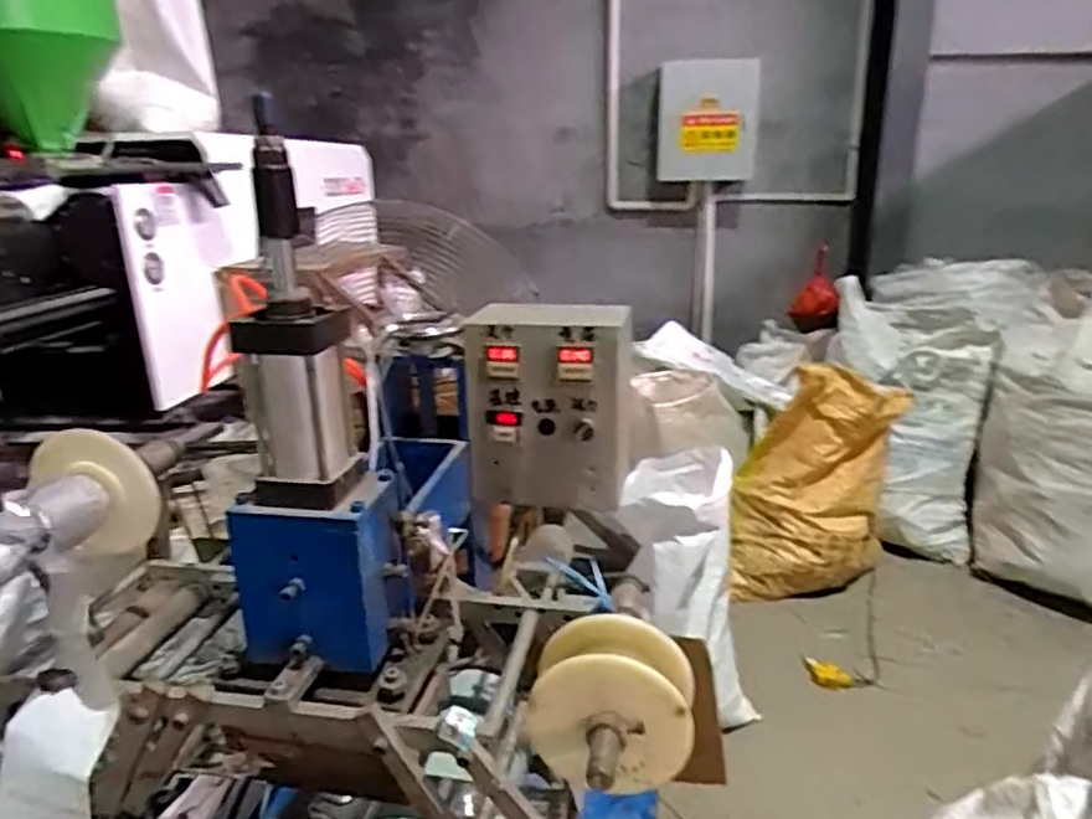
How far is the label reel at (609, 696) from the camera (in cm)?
63.1
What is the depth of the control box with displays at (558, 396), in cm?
97.9
